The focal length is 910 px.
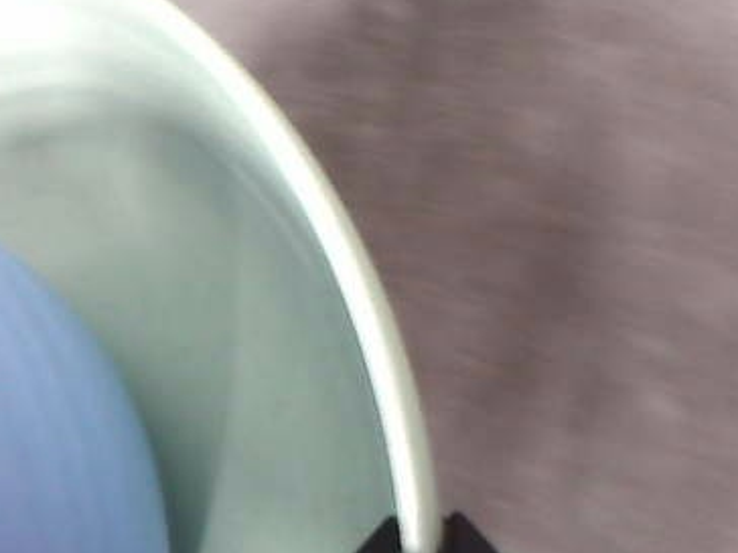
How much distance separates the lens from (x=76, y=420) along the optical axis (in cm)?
14.1

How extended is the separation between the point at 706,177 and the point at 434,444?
0.292 feet

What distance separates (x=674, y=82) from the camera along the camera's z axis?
0.21 meters

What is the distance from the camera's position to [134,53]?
15.9cm

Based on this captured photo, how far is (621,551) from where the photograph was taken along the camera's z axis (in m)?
0.19

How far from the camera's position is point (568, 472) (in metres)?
0.20

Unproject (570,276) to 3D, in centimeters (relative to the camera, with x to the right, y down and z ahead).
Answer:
(4.7, 0.0, 21.1)

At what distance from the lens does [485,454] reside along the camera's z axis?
0.700 feet

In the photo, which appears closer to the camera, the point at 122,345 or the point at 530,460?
the point at 122,345

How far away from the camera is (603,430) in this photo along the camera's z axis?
199mm

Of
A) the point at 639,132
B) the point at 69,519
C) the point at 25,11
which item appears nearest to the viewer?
the point at 69,519

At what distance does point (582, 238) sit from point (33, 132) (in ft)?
0.39

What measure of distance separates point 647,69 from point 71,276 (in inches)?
5.29

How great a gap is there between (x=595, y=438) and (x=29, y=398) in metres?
0.12

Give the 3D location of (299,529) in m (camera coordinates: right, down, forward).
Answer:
(-0.012, 0.043, 0.154)

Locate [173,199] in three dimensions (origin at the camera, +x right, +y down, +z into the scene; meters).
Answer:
(-0.035, -0.014, 0.169)

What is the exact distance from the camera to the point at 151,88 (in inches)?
6.38

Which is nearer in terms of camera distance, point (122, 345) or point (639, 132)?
point (122, 345)

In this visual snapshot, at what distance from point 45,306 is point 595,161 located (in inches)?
4.98

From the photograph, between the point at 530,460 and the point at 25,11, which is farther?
the point at 530,460

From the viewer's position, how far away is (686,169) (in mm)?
201

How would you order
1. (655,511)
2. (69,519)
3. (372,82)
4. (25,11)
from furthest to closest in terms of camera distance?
(372,82)
(655,511)
(25,11)
(69,519)
